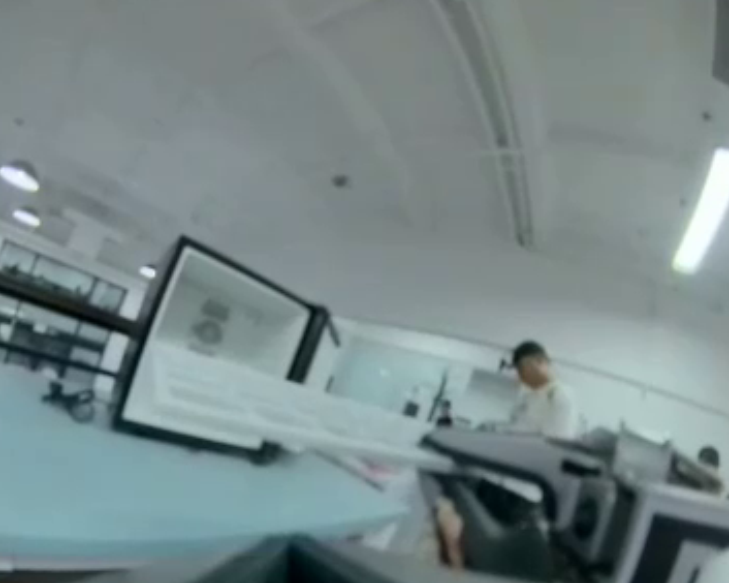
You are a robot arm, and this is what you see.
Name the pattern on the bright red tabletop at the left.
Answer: The tabletop is plain light blue, not red.
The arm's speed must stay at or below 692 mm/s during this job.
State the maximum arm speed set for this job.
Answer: The maximum arm speed is 692 mm/s.
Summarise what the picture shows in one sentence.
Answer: The picture shows a tilted view of an indoor workspace with a light blue table, a black-edged box with a white interior, grey equipment and a person in the background.
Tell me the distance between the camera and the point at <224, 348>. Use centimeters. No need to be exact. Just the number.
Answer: 85
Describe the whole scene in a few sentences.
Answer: This is a tilted, somewhat blurry view of an indoor workspace with a pale ceiling and several lights. A light blue tabletop fills the lower left, with an open-fronted, black-edged box with a white interior on it. Grey and black equipment sits at the lower right, and a dark-haired person in a light top is behind it.
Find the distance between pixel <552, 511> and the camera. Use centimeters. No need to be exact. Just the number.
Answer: 13
